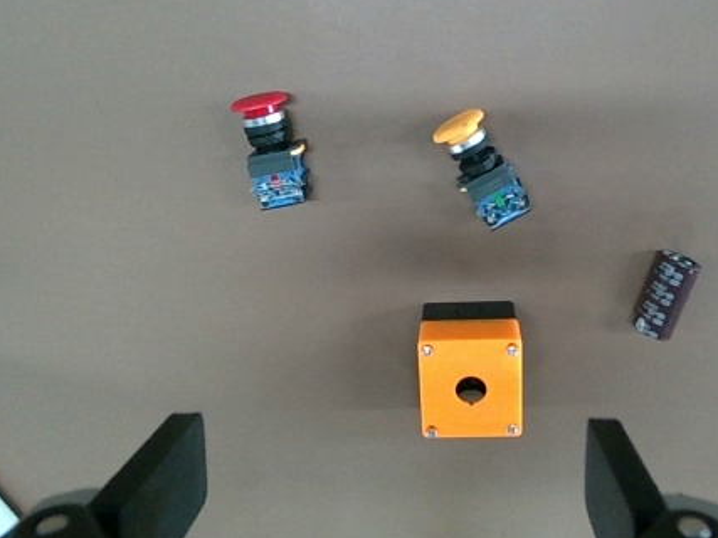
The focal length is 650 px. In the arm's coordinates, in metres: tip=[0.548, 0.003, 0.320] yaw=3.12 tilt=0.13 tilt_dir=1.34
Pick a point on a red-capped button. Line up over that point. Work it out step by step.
Red-capped button: at (263, 103)
Spot straight below the gripper: (437, 171)
Error right in the picture ≈ -0.116 m
Error up in the picture ≈ 0.055 m
Picture right, in the arm's axes = (cos(yaw), sin(yaw)) = (cos(3.12), sin(3.12)) = (-1.000, 0.022)
Picture up, in the arm's axes = (-sin(yaw), cos(yaw)) = (-0.022, -1.000)
Move = error right · picture right + error up · picture up = -0.116 · (-1.000, 0.022) + 0.055 · (-0.022, -1.000) = (0.115, -0.058) m
Target = tip + move = (0.548, 0.003) + (0.115, -0.058) = (0.663, -0.055) m
Length of the move = √(0.115² + (-0.058)²) = 0.129 m
Lined up before moving (within 0.02 m)? 0.129 ≥ 0.02, so no
